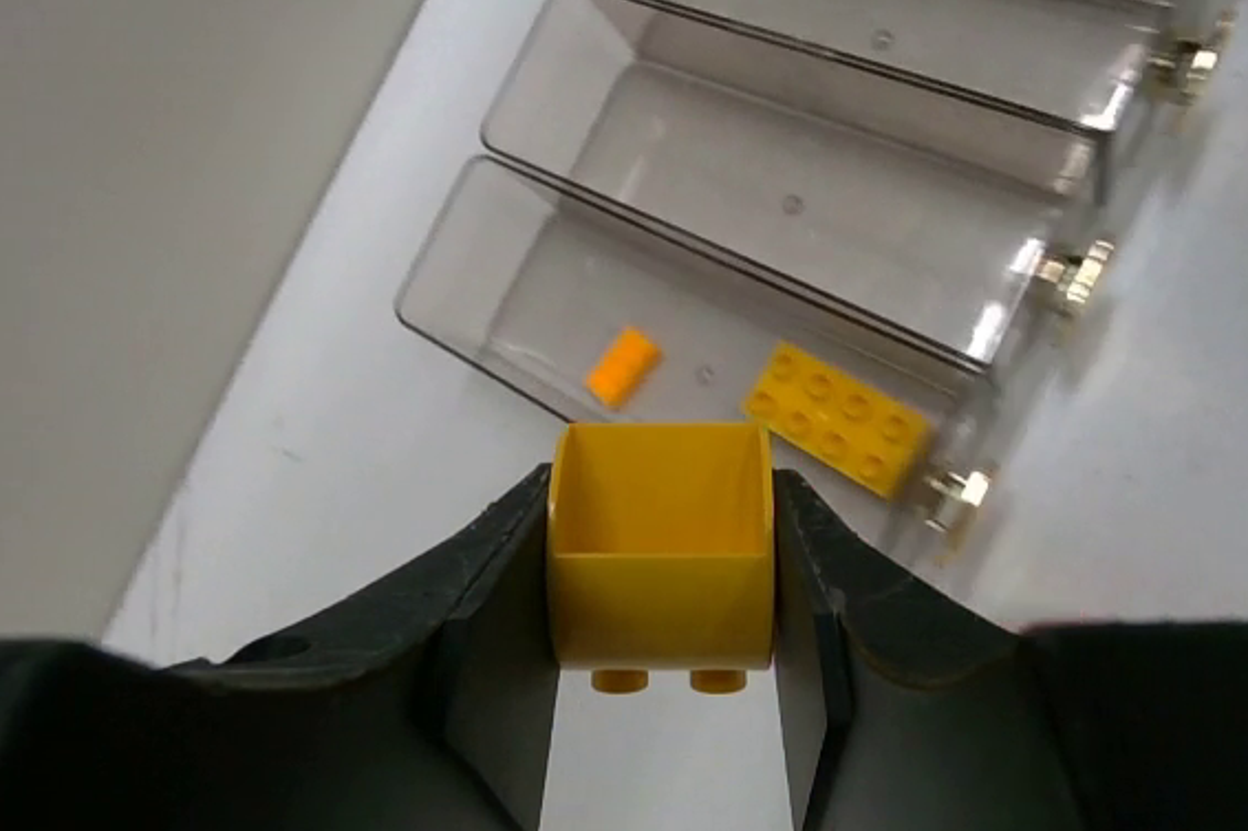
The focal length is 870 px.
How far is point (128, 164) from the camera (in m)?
0.39
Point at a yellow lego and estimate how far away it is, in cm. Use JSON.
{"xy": [861, 433], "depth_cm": 31.1}
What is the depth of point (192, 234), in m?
0.43
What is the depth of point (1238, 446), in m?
0.28
